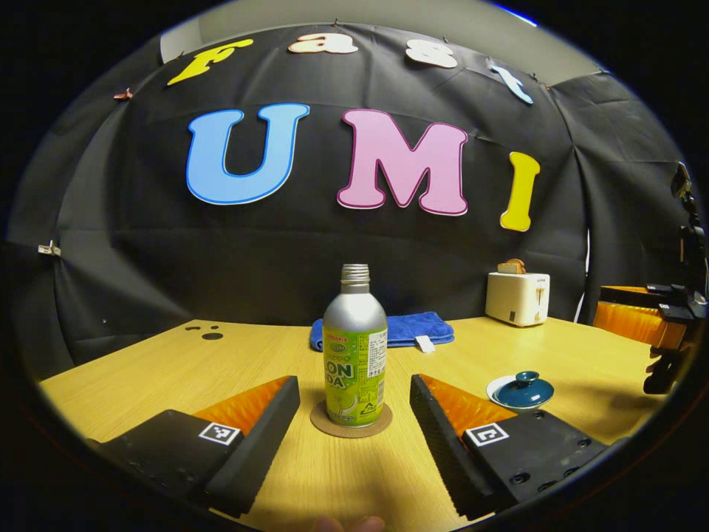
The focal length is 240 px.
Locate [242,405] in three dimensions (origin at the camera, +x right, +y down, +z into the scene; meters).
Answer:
(-0.058, 0.081, 0.092)

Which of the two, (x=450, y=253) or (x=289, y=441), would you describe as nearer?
(x=289, y=441)

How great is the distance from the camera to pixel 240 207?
526 millimetres

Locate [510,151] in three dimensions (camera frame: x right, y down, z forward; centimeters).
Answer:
(54.0, -45.5, 59.8)

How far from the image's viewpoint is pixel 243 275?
553mm

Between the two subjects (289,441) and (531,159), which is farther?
(531,159)

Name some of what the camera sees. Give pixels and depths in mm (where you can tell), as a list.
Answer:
- round brown coaster (353, 431): 189 mm
- folded blue towel (394, 329)
- wooden table (194, 362): 320 mm
- green label (354, 348): 196 mm

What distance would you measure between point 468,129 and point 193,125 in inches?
33.34

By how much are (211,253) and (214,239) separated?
4.5 cm

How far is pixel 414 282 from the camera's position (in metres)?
0.616

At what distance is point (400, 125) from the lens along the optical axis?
0.526 m

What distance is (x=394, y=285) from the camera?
0.605 m

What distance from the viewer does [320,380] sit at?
311 millimetres

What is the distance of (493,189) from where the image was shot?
61.7cm

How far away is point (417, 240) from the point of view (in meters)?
0.596

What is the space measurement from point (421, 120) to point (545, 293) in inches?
26.78

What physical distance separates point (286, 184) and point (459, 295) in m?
0.591

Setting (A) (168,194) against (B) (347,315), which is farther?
(A) (168,194)
